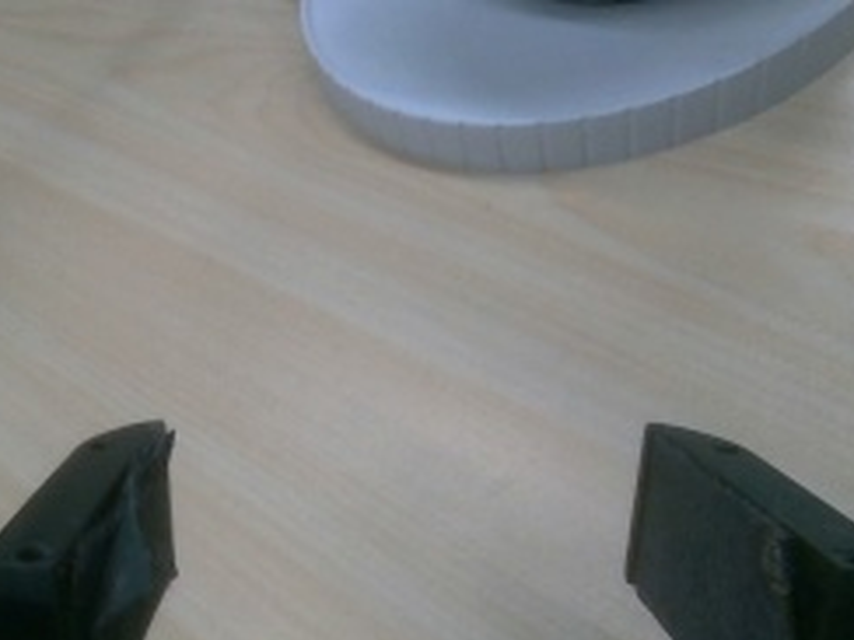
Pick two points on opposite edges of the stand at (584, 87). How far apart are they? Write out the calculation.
Real size ≈ 12.9 cm
Opposite edges: (323, 87), (803, 87)
Apparent size = 803 - 323 = 480 px
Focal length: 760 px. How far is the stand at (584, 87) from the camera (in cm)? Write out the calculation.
Depth = focal length * real size / apparent size = 760 * 12.9 / 480 = 20.4 cm
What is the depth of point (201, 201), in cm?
23.6
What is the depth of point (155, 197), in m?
0.243
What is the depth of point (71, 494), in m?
0.079
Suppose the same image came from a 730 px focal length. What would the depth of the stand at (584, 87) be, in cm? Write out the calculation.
Depth = focal length * real size / apparent size = 730 * 12.9 / 480 = 19.6 cm
